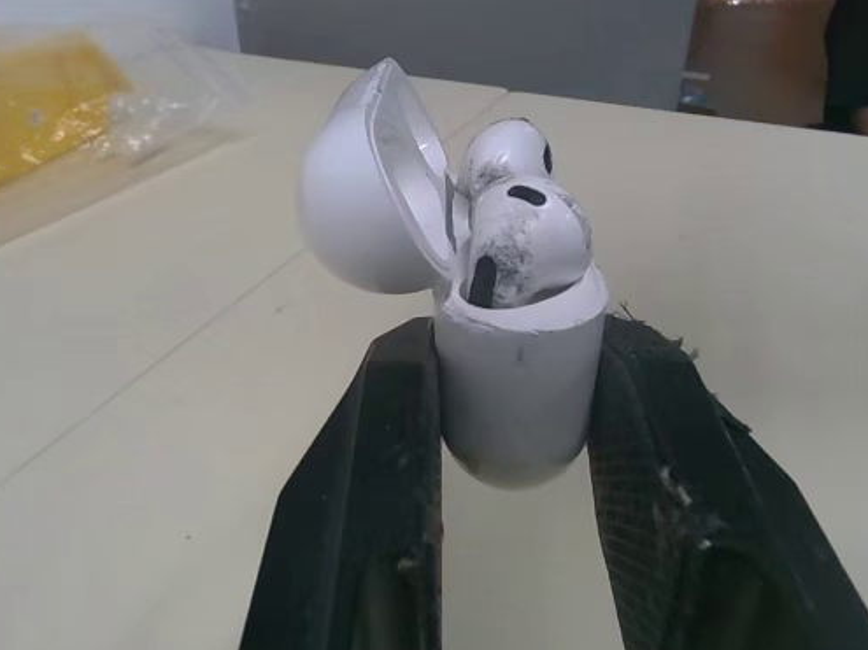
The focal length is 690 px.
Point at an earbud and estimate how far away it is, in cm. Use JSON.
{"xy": [530, 233], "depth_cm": 7.2}
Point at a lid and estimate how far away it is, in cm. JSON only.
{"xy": [374, 190], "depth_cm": 7.5}
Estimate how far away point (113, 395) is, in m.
0.27
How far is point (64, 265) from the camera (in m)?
0.36
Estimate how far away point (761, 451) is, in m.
0.07
